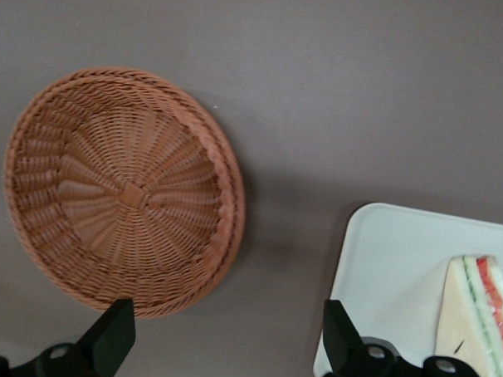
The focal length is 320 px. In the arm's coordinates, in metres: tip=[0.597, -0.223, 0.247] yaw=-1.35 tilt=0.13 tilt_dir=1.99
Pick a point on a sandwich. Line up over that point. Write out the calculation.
Sandwich: at (477, 320)
Where the gripper would land: (269, 204)
Offset right in the image ≈ 0.228 m
Offset up in the image ≈ -0.114 m
Image right, in the arm's axes = (cos(yaw), sin(yaw)) = (cos(-1.35), sin(-1.35)) = (0.219, -0.976)
Image up, in the arm's axes = (-sin(yaw), cos(yaw)) = (0.976, 0.219)
Move = offset right × image right + offset up × image up = 0.228 × (0.219, -0.976) + (-0.114) × (0.976, 0.219) = (-0.061, -0.247) m
Target = tip + move = (0.597, -0.223) + (-0.061, -0.247) = (0.536, -0.470) m
Length of the move = √((-0.061)² + (-0.247)²) = 0.254 m
Lined up to begin with (within 0.02 m)? 0.254 ≥ 0.02, so no
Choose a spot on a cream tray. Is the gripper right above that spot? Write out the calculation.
Cream tray: at (386, 262)
Where the gripper would land: (269, 204)
Offset right in the image ≈ 0.144 m
Offset up in the image ≈ -0.071 m
Image right, in the arm's axes = (cos(yaw), sin(yaw)) = (cos(-1.35), sin(-1.35)) = (0.219, -0.976)
Image up, in the arm's axes = (-sin(yaw), cos(yaw)) = (0.976, 0.219)
Move = offset right × image right + offset up × image up = 0.144 × (0.219, -0.976) + (-0.071) × (0.976, 0.219) = (-0.038, -0.156) m
Target = tip + move = (0.597, -0.223) + (-0.038, -0.156) = (0.559, -0.379) m
Length of the move = √((-0.038)² + (-0.156)²) = 0.161 m
Lined up (within 0.02 m)? 0.161 ≥ 0.02, so no
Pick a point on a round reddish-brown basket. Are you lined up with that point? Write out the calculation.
Round reddish-brown basket: at (124, 192)
Where the gripper would land: (269, 204)
Offset right in the image ≈ -0.185 m
Offset up in the image ≈ 0.017 m
Image right, in the arm's axes = (cos(yaw), sin(yaw)) = (cos(-1.35), sin(-1.35)) = (0.219, -0.976)
Image up, in the arm's axes = (-sin(yaw), cos(yaw)) = (0.976, 0.219)
Move = offset right × image right + offset up × image up = -0.185 × (0.219, -0.976) + 0.017 × (0.976, 0.219) = (-0.024, 0.184) m
Target = tip + move = (0.597, -0.223) + (-0.024, 0.184) = (0.573, -0.039) m
Length of the move = √((-0.024)² + 0.184²) = 0.186 m
Lined up (within 0.02 m)? 0.186 ≥ 0.02, so no
